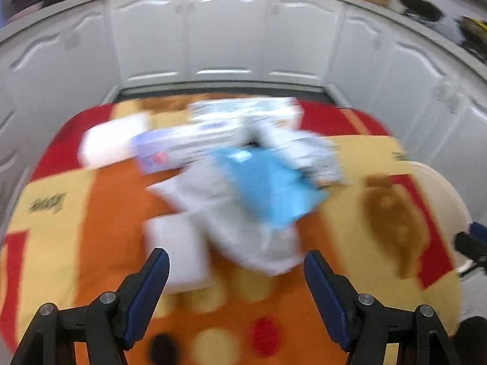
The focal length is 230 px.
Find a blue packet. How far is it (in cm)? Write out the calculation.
Pixel: (269, 185)
Edges: (226, 149), (302, 216)
Size in pixels = sqrt((302 - 226)**2 + (216 - 149)**2) = 101 px
Actual size ~ 6.9 cm
Distance from the camera = focal length * actual size / size in pixels = 230 * 6.9 / 101 = 15.7 cm
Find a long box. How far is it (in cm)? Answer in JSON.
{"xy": [187, 144], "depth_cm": 22.4}
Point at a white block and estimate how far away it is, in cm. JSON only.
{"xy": [180, 248], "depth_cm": 16.2}
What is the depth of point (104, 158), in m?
0.238
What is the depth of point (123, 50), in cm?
104.2
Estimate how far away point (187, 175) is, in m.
0.220
